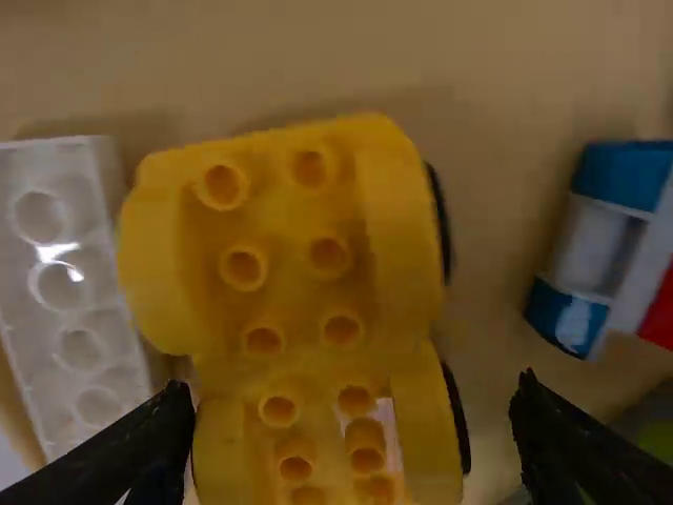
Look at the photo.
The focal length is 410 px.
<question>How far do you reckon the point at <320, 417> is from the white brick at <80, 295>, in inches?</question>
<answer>Looks like 2.3 in.</answer>
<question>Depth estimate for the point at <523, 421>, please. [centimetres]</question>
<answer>That's 9.0 cm.</answer>
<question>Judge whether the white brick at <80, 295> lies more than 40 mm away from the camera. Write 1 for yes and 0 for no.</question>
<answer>1</answer>
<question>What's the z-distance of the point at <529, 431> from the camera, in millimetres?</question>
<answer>About 87 mm.</answer>
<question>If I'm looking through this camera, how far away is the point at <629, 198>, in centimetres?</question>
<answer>8.5 cm, roughly.</answer>
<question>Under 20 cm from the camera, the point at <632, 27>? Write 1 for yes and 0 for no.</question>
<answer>1</answer>
